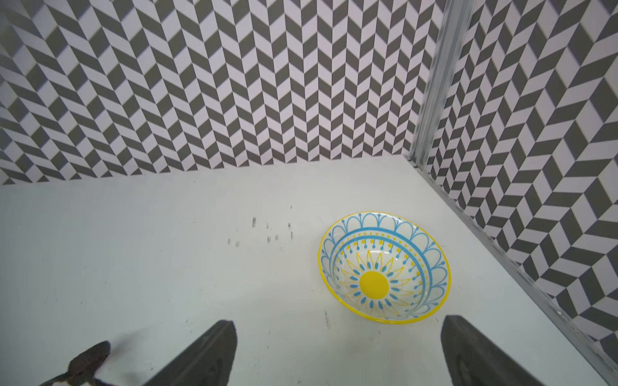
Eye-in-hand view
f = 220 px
farther object (the patterned bowl at (385, 267) | the spot at (215, 183))	The spot at (215, 183).
further back: the spot at (472, 149) or the spot at (538, 135)	The spot at (472, 149).
depth reading for the spot at (480, 170)	37cm.
depth to the spot at (461, 252)	30cm.
the spot at (204, 26) observed depth	34cm.
